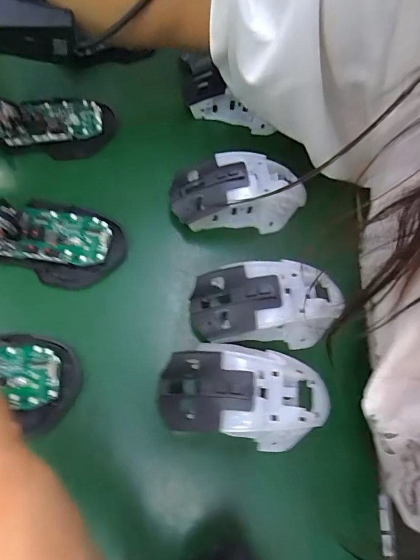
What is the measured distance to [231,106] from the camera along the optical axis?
0.363 m

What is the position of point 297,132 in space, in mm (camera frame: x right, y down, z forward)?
(65, -109, 294)

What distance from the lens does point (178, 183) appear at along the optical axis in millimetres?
306

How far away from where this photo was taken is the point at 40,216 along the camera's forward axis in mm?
293

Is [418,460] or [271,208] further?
[271,208]

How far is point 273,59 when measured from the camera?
0.859 feet

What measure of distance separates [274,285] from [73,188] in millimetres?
231

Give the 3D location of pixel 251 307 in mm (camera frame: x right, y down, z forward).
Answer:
(27, 21, 242)

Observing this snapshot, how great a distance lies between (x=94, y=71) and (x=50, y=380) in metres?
0.326

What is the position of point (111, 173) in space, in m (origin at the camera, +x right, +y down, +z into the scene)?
(-0.100, -0.103, 0.363)

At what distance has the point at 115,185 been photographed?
37.1 centimetres

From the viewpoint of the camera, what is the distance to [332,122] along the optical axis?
277 mm

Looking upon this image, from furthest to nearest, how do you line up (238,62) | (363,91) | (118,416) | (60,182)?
1. (118,416)
2. (60,182)
3. (238,62)
4. (363,91)

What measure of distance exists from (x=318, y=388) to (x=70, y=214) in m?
0.238

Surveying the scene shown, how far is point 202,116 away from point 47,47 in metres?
0.144

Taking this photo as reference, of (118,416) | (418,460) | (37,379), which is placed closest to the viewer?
(418,460)

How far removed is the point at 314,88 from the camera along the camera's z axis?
0.867 ft

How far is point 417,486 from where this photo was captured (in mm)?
167

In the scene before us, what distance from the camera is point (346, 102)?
0.861ft

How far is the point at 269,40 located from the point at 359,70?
0.062m

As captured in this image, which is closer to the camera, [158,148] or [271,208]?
[271,208]

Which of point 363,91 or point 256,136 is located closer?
point 363,91

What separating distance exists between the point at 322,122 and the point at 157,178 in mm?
169
